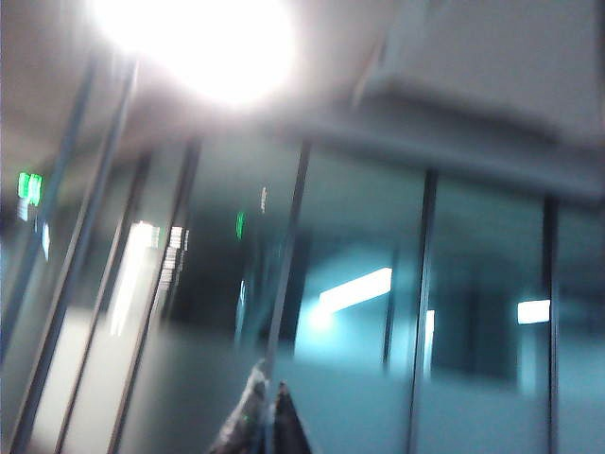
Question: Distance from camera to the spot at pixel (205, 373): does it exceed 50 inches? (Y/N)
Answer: Y.

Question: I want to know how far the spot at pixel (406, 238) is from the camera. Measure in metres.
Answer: 2.621 metres.

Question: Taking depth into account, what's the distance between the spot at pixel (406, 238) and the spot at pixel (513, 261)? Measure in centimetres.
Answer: 72.5 centimetres.

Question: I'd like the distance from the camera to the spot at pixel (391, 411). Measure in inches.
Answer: 98.2 inches.

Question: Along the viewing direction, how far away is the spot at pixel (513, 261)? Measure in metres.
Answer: 2.727 metres.

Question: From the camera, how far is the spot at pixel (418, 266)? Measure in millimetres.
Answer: 2618 millimetres.

